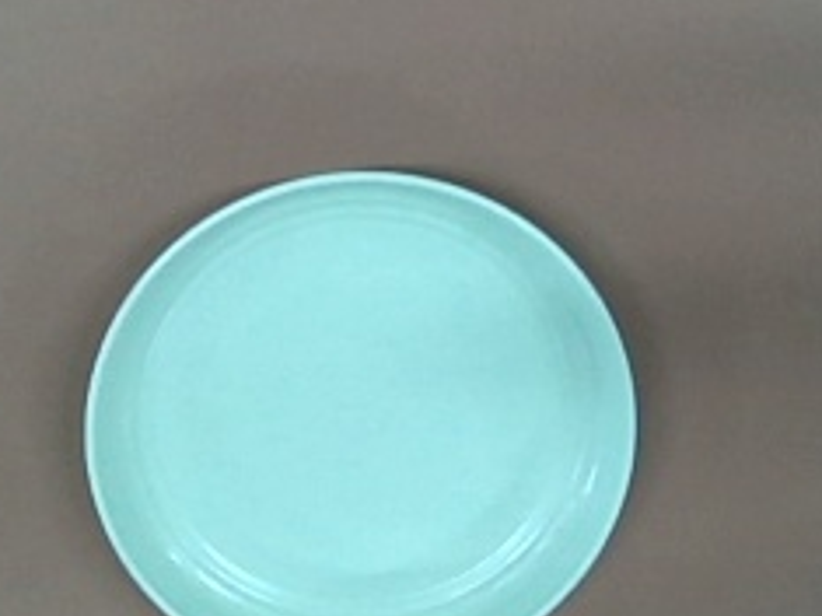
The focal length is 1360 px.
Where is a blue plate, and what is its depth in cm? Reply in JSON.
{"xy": [362, 414], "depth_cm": 50.6}
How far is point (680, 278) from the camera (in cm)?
50.2
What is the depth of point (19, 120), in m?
0.47
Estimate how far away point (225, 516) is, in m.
0.51
